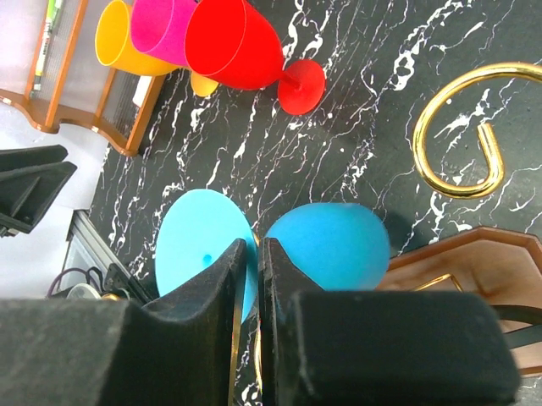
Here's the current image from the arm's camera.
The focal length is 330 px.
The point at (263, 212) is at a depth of four hundred eighty-six millimetres.
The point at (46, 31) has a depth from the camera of five hundred seventy-six millimetres.
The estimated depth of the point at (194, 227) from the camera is one hundred seventy millimetres.
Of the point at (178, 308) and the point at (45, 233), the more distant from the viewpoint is the point at (45, 233).
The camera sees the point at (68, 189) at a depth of eight hundred millimetres.
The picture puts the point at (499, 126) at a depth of three hundred eighteen millimetres.
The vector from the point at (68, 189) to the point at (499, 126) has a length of eight hundred sixty-one millimetres.
